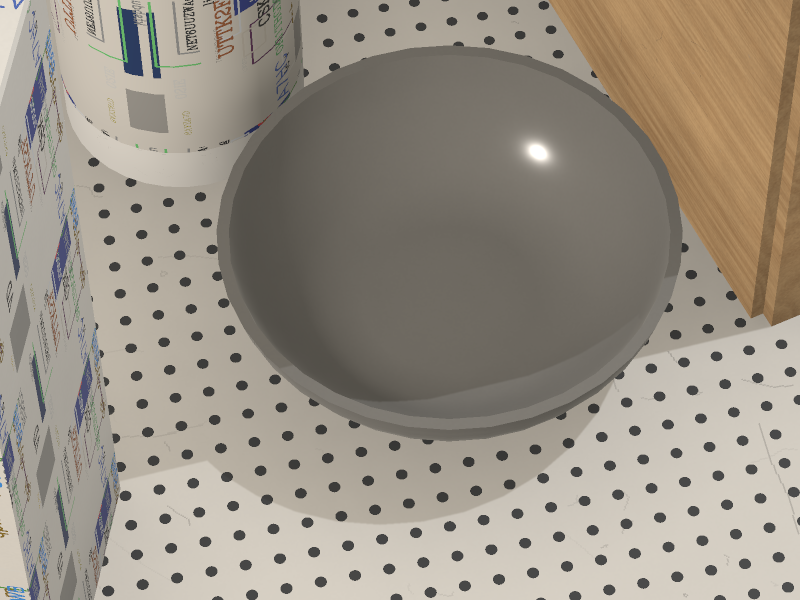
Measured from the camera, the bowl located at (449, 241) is 89 centimetres away.
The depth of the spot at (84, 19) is 86 centimetres.
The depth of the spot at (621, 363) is 83 centimetres.
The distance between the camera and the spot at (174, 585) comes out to 84 centimetres.
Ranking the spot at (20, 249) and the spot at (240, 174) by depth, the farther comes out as the spot at (240, 174).
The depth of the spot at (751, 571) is 84 centimetres.
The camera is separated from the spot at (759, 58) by 81 centimetres.
